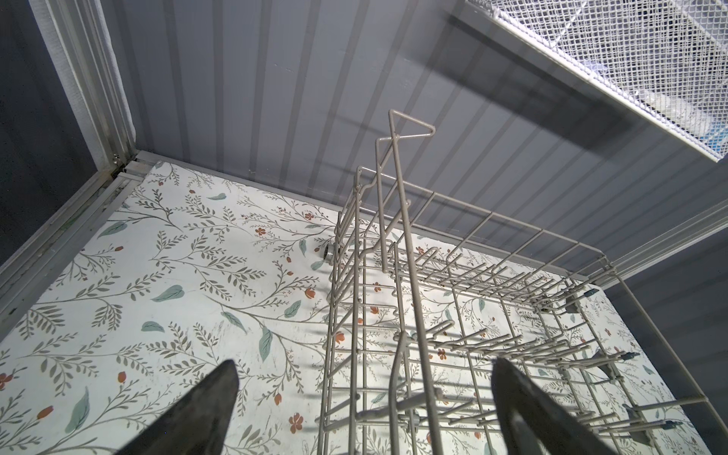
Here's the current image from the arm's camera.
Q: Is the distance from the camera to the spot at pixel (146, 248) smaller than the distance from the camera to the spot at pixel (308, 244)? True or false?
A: true
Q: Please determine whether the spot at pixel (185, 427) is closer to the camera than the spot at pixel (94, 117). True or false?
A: true
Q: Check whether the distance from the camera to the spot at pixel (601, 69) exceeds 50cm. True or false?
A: false
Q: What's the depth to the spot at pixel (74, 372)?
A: 24.5cm
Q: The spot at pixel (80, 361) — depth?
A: 25.1cm
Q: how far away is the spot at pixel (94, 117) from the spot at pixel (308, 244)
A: 36.1cm
